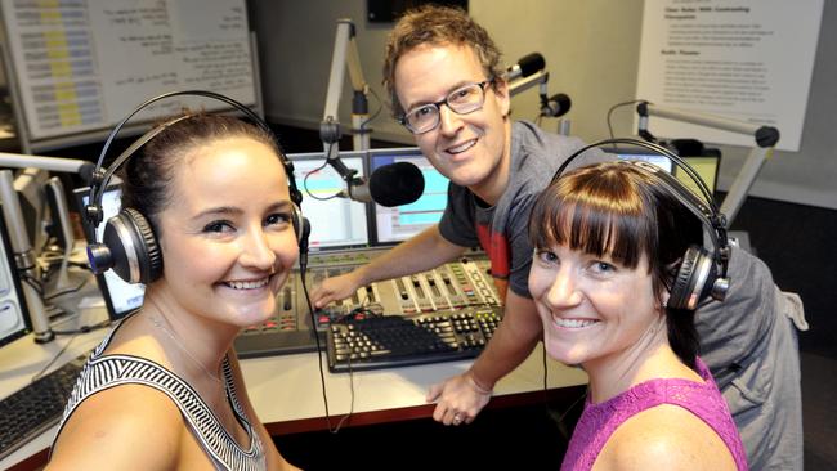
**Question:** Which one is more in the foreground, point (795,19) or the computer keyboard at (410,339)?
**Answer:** computer keyboard at (410,339)

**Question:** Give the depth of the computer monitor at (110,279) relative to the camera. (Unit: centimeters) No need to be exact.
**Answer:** 169

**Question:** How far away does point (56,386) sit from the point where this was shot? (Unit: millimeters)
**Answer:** 1516

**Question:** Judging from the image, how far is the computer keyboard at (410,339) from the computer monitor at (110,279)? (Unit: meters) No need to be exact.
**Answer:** 0.64

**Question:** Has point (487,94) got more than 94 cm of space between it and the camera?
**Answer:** Yes

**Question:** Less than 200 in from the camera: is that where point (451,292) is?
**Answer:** Yes

